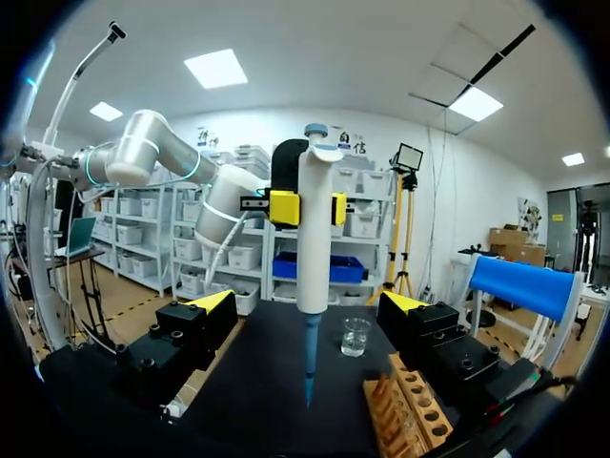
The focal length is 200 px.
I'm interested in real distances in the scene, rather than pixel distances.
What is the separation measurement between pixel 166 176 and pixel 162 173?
0.296 feet

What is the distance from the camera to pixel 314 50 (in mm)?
1347

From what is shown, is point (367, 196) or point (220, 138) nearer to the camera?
point (367, 196)

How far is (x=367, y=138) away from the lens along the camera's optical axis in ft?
7.843

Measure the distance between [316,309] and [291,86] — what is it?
2483 mm

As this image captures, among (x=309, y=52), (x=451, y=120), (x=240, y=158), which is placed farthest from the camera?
(x=451, y=120)

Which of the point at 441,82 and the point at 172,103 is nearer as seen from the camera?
the point at 441,82

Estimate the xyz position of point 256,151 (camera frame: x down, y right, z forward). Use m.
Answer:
(-0.720, -0.527, 1.892)

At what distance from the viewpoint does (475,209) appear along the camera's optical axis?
2341 mm

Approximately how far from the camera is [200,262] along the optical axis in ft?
6.256

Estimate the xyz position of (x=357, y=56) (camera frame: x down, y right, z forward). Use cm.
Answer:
(-155.8, 45.7, 137.2)

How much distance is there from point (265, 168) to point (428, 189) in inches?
83.03

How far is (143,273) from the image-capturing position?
1977 millimetres

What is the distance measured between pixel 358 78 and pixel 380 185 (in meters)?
1.204

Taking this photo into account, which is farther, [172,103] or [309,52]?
[172,103]

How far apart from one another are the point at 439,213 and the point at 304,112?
2306 millimetres

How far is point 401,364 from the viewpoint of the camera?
10.00 inches

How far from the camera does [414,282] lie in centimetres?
234.1

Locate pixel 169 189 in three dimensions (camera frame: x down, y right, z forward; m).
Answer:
(-0.439, -1.844, 2.160)

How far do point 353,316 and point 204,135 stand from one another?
2938 mm

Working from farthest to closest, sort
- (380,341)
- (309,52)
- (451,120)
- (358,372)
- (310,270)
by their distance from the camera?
1. (451,120)
2. (309,52)
3. (380,341)
4. (358,372)
5. (310,270)

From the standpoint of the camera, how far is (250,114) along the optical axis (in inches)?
96.08

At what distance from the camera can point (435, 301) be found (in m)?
2.328
